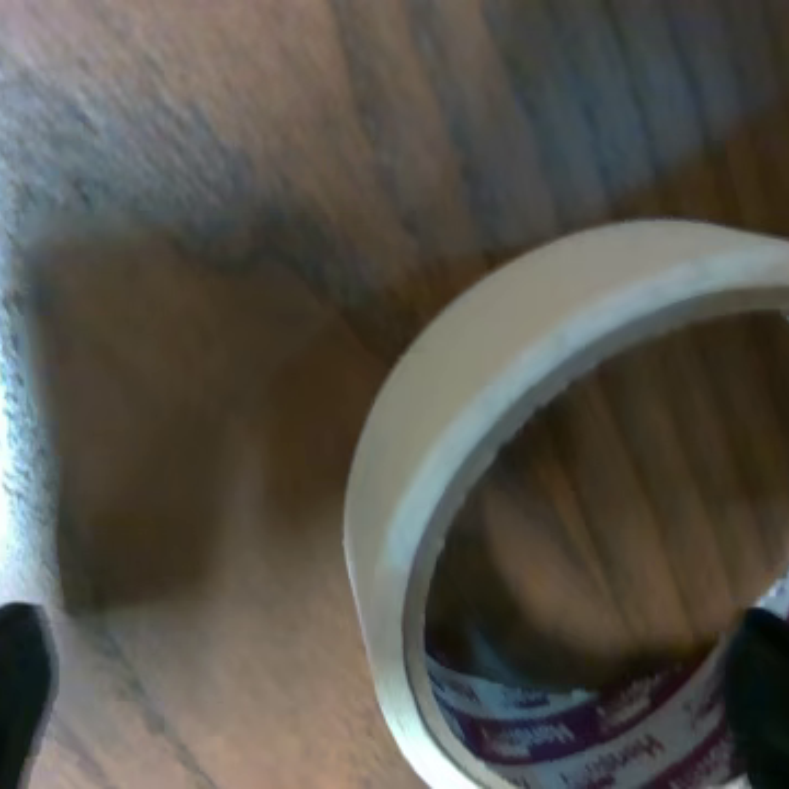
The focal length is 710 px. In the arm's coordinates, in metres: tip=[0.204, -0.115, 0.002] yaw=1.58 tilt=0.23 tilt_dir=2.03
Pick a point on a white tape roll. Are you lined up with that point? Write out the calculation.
White tape roll: pixel (630, 281)
Going straight down, the gripper lands at: (372, 647)
Offset right in the picture ≈ 0.024 m
Offset up in the picture ≈ 0.051 m
Picture right, in the arm's axes = (cos(yaw), sin(yaw)) = (cos(1.58), sin(1.58)) = (-0.009, 1.000)
Picture up, in the arm's axes = (-sin(yaw), cos(yaw)) = (-1.000, -0.009)
Move = offset right * picture right + offset up * picture up = 0.024 * (-0.009, 1.000) + 0.051 * (-1.000, -0.009) = (-0.051, 0.024) m
Goal = tip + move = (0.204, -0.115) + (-0.051, 0.024) = (0.153, -0.091) m
Distance to move = sqrt((-0.051)^2 + 0.024^2) = 0.056 m
Lined up (within 0.02 m)? 0.056 >= 0.02, so no
